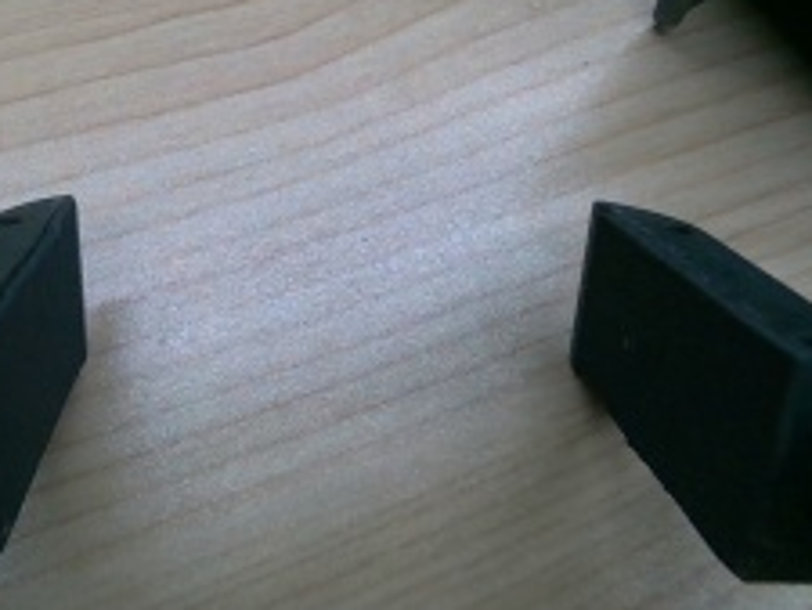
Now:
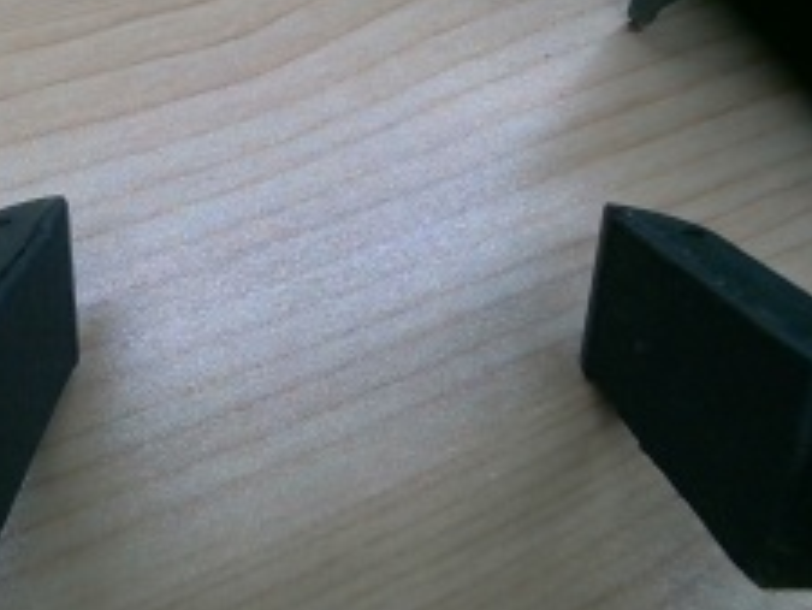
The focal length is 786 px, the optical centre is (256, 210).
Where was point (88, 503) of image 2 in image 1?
[125, 497]
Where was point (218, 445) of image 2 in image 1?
[255, 443]
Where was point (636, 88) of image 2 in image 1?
[675, 97]
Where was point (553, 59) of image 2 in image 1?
[592, 67]
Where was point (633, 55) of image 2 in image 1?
[671, 65]
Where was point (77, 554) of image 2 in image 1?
[114, 547]
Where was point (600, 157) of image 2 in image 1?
[639, 165]
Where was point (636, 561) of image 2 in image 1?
[672, 570]
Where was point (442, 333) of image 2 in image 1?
[478, 338]
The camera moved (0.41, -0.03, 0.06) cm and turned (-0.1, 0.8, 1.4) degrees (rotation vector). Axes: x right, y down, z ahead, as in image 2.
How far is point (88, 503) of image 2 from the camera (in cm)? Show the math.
Match in image 1: (125, 497)
Lens distortion: small
Corrected for the turn = (125, 497) rotated by (0.1, -0.8, -1.4) degrees = (121, 499)
Parallax in x = 121 − 88 = 33 px
Pixels from centre = 121 − 256 = -135 px
Depth = (focal length × move right − pixels from centre × move ahead) ÷ parallax = (786 × 0.41 − (-135) × 0.06) ÷ 33 = (322.26 − (-8.1)) ÷ 33 = 330.36 ÷ 33 = 10.0 cm
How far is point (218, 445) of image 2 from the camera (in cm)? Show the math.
Match in image 1: (255, 443)
Lens distortion: small
Corrected for the turn = (255, 443) rotated by (0.1, -0.8, -1.4) degrees = (250, 442)
Parallax in x = 250 − 218 = 32 px
Pixels from centre = 250 − 256 = -6 px
Depth = (focal length × move right − pixels from centre × move ahead) ÷ parallax = (786 × 0.41 − (-6) × 0.06) ÷ 32 = (322.26 − (-0.36)) ÷ 32 = 322.62 ÷ 32 = 10.1 cm
